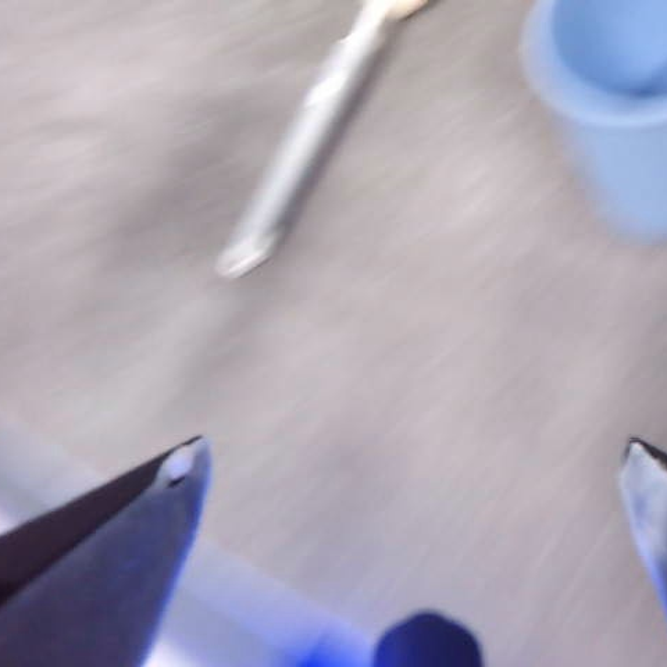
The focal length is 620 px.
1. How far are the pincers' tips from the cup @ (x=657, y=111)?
About 13.6 centimetres straight-line.
